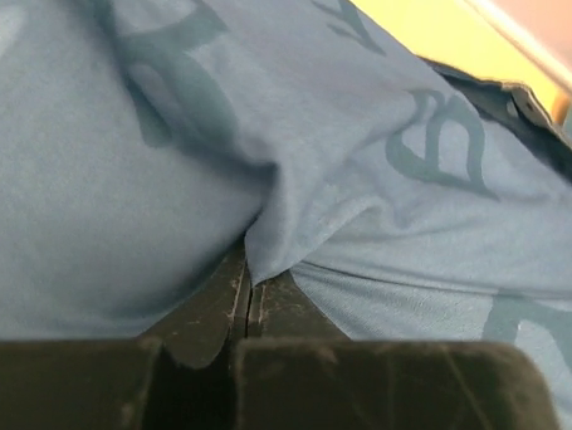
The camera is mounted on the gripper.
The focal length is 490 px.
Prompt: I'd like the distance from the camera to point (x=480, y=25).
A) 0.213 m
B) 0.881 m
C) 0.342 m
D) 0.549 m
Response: D) 0.549 m

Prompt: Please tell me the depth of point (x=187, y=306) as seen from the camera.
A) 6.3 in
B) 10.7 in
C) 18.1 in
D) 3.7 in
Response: D) 3.7 in

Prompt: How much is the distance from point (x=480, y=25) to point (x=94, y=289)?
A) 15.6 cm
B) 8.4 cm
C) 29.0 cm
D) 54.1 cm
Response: D) 54.1 cm

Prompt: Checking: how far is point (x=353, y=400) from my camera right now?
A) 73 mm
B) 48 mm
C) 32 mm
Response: C) 32 mm

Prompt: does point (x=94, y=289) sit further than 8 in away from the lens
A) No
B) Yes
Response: A) No

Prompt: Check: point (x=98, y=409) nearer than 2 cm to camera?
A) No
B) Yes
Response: A) No

